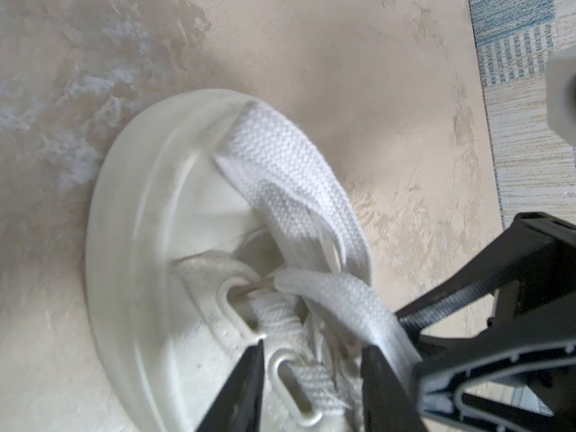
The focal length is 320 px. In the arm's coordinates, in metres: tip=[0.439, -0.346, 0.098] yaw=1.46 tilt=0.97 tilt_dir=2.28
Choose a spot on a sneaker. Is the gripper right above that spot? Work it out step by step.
Sneaker: at (228, 257)
Going straight down, the gripper lands at: (271, 352)
Error right in the picture ≈ -0.011 m
Error up in the picture ≈ 0.030 m
Picture right, in the arm's axes = (cos(yaw), sin(yaw)) = (cos(1.46), sin(1.46)) = (0.111, 0.994)
Picture up, in the arm's axes = (-sin(yaw), cos(yaw)) = (-0.994, 0.111)
Move = error right * picture right + error up * picture up = -0.011 * (0.111, 0.994) + 0.030 * (-0.994, 0.111) = (-0.031, -0.008) m
Target = tip + move = (0.439, -0.346) + (-0.031, -0.008) = (0.408, -0.354) m
Length of the move = sqrt((-0.031)^2 + (-0.008)^2) = 0.032 m
Lined up (within 0.02 m)? 0.032 >= 0.02, so no
